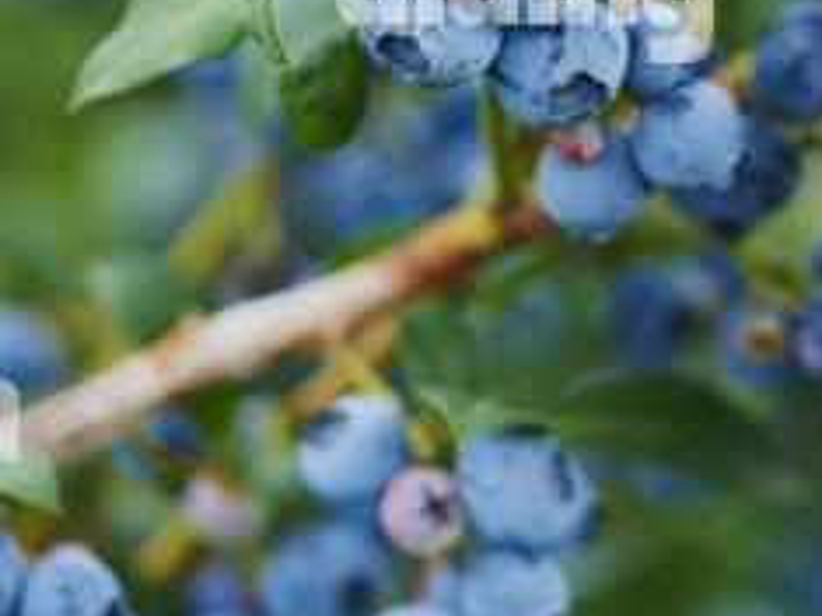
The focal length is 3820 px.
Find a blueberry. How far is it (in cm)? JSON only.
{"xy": [428, 36], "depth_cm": 43.8}
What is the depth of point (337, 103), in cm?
47.5
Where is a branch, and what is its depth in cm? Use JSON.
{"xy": [274, 327], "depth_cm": 53.1}
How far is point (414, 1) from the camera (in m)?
0.438
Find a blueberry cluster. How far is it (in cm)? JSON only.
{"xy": [554, 1], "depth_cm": 44.1}
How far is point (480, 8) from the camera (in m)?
0.441
